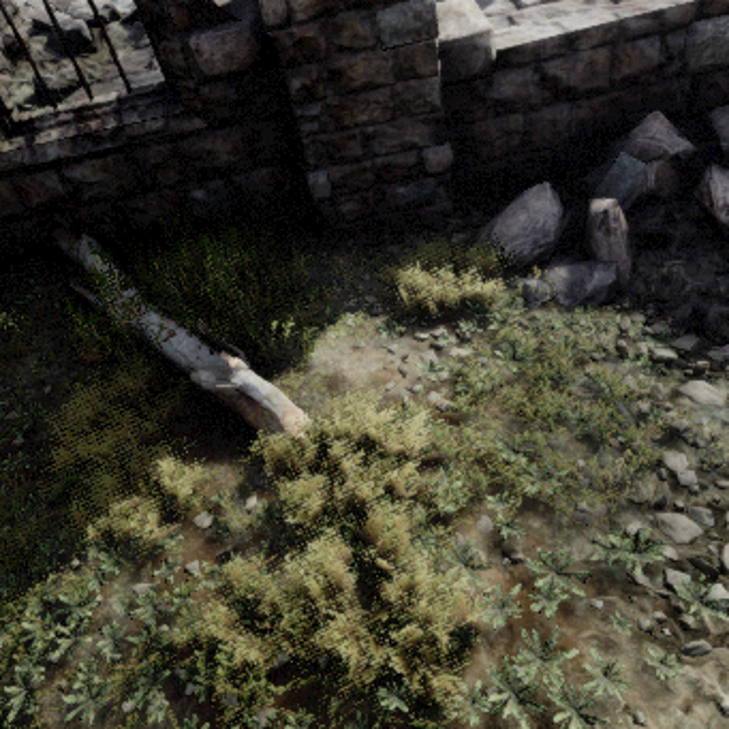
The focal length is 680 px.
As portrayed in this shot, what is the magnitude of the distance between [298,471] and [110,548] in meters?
1.29

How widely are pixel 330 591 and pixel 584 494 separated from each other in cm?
173

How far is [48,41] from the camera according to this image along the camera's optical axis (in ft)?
32.3

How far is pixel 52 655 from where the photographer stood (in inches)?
158

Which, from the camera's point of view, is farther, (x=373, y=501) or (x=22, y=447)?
(x=22, y=447)

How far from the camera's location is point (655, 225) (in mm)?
5938

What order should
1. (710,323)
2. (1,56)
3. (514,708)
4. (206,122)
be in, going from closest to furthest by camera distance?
(514,708)
(710,323)
(206,122)
(1,56)

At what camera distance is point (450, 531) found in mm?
4269

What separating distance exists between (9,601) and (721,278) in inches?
222

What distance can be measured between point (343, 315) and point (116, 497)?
7.74ft

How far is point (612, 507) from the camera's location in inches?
174

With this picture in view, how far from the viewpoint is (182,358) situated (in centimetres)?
530

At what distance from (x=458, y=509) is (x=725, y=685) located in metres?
1.61

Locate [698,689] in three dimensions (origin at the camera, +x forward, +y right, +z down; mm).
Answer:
(3655, 1673, 1619)

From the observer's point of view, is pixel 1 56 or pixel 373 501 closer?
pixel 373 501

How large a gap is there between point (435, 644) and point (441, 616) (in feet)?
0.68

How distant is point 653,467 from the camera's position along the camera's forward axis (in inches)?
182

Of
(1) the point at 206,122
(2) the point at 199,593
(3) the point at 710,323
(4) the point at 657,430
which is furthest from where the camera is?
(1) the point at 206,122

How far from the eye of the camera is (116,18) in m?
10.9

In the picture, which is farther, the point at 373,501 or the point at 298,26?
the point at 298,26

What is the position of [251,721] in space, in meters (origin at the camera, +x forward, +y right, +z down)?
(3.61, -0.58, 1.79)

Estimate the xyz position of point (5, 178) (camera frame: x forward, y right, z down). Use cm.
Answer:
(623, -340, -177)

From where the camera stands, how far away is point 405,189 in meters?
6.51
